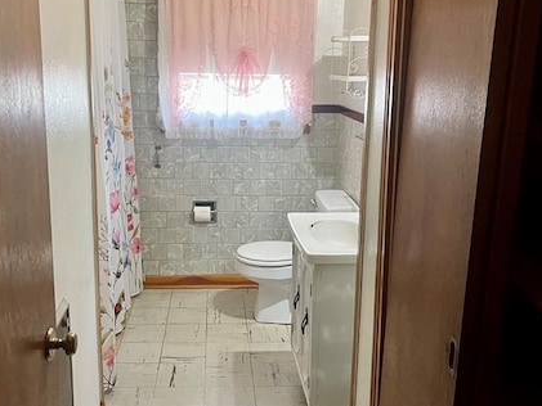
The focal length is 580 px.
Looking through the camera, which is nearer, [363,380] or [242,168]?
[363,380]

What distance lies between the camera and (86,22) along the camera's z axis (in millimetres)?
2037

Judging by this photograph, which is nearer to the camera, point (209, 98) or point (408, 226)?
point (408, 226)

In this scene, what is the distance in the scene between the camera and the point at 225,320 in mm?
3582

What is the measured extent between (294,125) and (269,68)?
400 mm

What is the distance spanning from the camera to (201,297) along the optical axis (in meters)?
3.90

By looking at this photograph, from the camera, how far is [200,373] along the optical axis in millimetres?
2981

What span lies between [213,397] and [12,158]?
2.13 m

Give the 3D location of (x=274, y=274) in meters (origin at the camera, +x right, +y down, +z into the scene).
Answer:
(0.02, 0.41, 3.42)

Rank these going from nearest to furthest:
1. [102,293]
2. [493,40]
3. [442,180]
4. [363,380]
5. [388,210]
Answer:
[493,40] < [442,180] < [388,210] < [363,380] < [102,293]

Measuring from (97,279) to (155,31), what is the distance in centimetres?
189

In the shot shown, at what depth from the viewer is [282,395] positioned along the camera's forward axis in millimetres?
2823

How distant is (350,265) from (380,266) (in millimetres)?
725

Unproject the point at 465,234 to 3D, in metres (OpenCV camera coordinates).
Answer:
(0.37, 0.06, 1.15)

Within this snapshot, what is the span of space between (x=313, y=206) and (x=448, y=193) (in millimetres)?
2736

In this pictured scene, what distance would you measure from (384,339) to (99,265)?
1.33 metres

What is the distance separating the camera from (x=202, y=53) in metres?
3.59

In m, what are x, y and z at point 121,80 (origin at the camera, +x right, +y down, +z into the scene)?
(-0.84, -0.69, 3.18)

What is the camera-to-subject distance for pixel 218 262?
4045mm

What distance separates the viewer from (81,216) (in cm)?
201

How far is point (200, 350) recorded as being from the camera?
3215 mm

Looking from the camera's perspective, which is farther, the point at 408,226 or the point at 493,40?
the point at 408,226

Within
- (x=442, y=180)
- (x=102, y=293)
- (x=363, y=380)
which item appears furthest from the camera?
(x=102, y=293)
